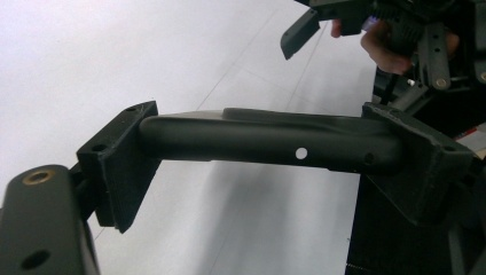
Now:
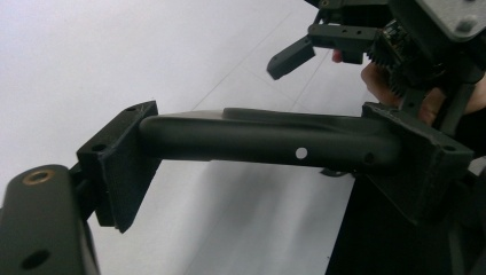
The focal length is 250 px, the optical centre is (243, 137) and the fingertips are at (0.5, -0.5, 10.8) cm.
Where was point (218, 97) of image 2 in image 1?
[217, 97]
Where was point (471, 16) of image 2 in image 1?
out of view
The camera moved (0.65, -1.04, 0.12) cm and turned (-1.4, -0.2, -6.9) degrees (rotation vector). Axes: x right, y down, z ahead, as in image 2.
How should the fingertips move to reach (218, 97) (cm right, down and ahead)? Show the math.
Same point in image 1: (217, 97)
Lens distortion: small
With the camera's turn undone = (217, 97) rotated by (1.4, 0.2, 6.9) degrees = (223, 88)
Disparity in y = 88 - 97 = -9 px, too small to triangulate
Depth by eye ≈ 29.9 cm
Right of the camera = (x - centre x) * depth / focal length = (218 - 243) * 29.9 / 250 = -3.0 cm
Down from the camera = (y - centre y) * depth / focal length = (97 - 137) * 29.9 / 250 = -4.8 cm
Offset = (right, down, depth) - fingertips = (-3.0, -4.8, 29.9) - (0.5, -0.5, 10.8) = (-3.5, -4.3, 19.1) cm
Would the fingertips close on that exact spot? no
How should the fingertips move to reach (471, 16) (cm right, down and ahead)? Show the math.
Same point in image 1: out of view, so can't triangulate
Depth by eye ≈ 12.0 cm
Right of the camera ≈ 11.1 cm
Down from the camera ≈ -5.9 cm
Offset = (right, down, depth) - fingertips = (11.1, -5.9, 12.0) - (0.5, -0.5, 10.8) = (10.6, -5.4, 1.2) cm
Would the fingertips close on that exact spot? no
